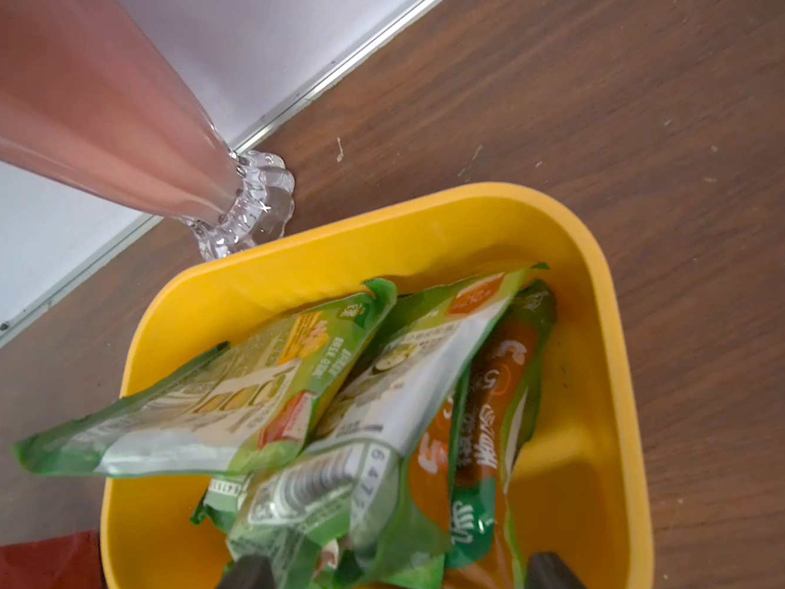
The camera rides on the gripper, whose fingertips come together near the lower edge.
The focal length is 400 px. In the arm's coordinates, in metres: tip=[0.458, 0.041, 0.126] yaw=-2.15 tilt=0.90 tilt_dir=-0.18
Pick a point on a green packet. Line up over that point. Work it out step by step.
Green packet: pixel (227, 418)
Where the gripper would land: (408, 556)
Gap right in the image ≈ -0.073 m
Gap up in the image ≈ 0.039 m
Image right, in the arm's axes = (cos(yaw), sin(yaw)) = (cos(-2.15), sin(-2.15)) = (-0.547, -0.837)
Image up, in the arm's axes = (-sin(yaw), cos(yaw)) = (0.837, -0.547)
Move = gap right × image right + gap up × image up = -0.073 × (-0.547, -0.837) + 0.039 × (0.837, -0.547) = (0.073, 0.040) m
New position = tip + move = (0.458, 0.041) + (0.073, 0.040) = (0.531, 0.081) m
Distance to move = √(0.073² + 0.040²) = 0.083 m
Lined up before moving (within 0.02 m)? 0.083 ≥ 0.02, so no
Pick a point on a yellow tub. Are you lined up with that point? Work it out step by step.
Yellow tub: pixel (440, 238)
Where the gripper would land: (408, 556)
Gap right in the image ≈ 0.002 m
Gap up in the image ≈ 0.112 m
Image right, in the arm's axes = (cos(yaw), sin(yaw)) = (cos(-2.15), sin(-2.15)) = (-0.547, -0.837)
Image up, in the arm's axes = (-sin(yaw), cos(yaw)) = (0.837, -0.547)
Move = gap right × image right + gap up × image up = 0.002 × (-0.547, -0.837) + 0.112 × (0.837, -0.547) = (0.093, -0.063) m
New position = tip + move = (0.458, 0.041) + (0.093, -0.063) = (0.551, -0.022) m
Distance to move = √(0.093² + (-0.063)²) = 0.112 m
Lined up (within 0.02 m)? 0.112 ≥ 0.02, so no
